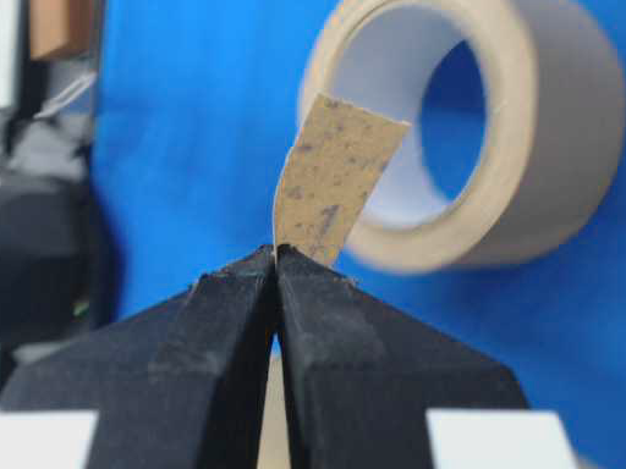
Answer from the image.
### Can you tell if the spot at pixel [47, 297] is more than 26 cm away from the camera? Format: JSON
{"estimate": true}

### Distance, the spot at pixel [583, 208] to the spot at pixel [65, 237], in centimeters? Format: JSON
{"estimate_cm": 35}

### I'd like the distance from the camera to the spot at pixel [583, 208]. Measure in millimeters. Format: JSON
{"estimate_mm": 247}

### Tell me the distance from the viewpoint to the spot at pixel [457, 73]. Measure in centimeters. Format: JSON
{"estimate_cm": 29}

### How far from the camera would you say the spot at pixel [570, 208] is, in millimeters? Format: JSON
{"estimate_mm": 241}

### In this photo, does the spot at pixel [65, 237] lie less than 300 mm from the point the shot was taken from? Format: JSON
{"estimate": false}

